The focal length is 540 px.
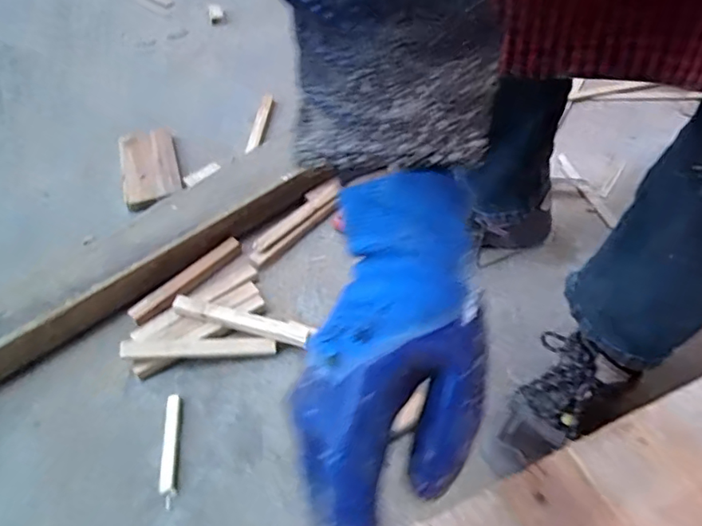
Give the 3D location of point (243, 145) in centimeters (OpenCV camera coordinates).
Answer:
(-18.3, -20.0, 90.0)

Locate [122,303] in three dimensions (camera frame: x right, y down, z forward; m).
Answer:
(-0.301, 0.053, 0.684)

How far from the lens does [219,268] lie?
0.74m

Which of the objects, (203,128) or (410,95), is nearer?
(410,95)

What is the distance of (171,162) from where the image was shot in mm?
866

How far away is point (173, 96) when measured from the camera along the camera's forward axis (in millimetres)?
1042

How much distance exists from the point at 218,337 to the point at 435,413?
0.46 metres

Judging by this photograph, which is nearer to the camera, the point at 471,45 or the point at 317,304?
the point at 471,45

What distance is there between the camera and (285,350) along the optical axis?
66.6 centimetres

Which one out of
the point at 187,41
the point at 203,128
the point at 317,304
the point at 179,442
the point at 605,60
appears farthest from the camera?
the point at 187,41

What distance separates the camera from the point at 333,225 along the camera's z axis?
805mm

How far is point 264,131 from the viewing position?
3.082 feet

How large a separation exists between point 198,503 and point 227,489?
0.107ft

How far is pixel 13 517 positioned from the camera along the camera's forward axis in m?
0.54

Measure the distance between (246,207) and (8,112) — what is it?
579mm

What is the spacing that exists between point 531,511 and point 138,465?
1.311 feet

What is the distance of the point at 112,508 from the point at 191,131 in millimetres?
633

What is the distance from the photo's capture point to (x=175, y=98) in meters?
1.03

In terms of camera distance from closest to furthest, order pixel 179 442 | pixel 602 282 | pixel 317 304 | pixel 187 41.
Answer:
1. pixel 602 282
2. pixel 179 442
3. pixel 317 304
4. pixel 187 41

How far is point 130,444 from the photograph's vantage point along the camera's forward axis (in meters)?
0.58

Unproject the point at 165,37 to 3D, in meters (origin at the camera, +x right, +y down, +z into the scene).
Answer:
(-0.426, -0.520, 1.202)

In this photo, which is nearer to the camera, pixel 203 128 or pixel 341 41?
pixel 341 41

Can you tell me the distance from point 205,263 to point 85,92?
572 mm
